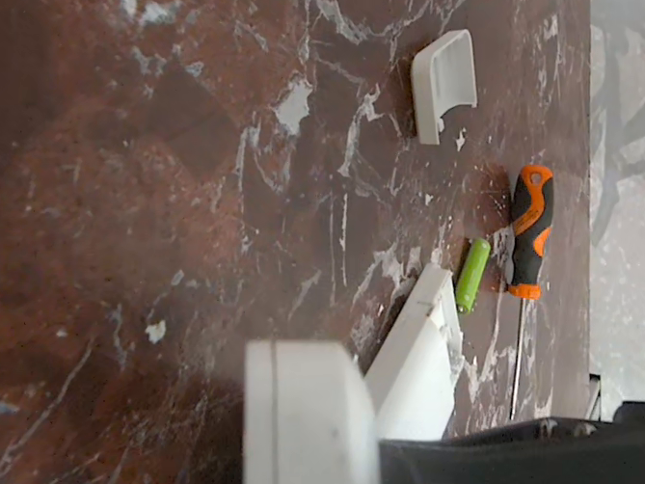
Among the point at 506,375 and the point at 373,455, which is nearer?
the point at 373,455

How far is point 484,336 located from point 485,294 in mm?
22

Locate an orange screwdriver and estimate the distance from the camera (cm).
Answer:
(529, 230), 41.2 cm

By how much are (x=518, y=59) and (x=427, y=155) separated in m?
0.17

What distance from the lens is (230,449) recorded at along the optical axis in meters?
0.19

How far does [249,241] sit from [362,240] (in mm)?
71

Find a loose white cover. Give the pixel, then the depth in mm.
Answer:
(443, 86), 280 mm

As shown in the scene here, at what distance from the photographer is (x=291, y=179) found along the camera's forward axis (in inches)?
8.09

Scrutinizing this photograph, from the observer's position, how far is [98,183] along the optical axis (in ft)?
0.46

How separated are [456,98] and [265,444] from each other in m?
0.25

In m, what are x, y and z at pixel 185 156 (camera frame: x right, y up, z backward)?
(-0.034, 0.021, -0.163)

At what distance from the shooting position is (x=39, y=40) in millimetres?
124

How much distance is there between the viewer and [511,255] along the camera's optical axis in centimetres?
43.6

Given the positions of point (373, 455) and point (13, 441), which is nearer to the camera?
point (373, 455)

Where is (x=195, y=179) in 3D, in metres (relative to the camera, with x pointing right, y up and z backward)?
(-0.033, 0.016, -0.167)

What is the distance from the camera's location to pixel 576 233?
2.089 feet

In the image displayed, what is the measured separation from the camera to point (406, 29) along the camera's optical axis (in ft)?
0.88

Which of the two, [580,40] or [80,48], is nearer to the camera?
[80,48]

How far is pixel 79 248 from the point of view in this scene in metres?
0.14
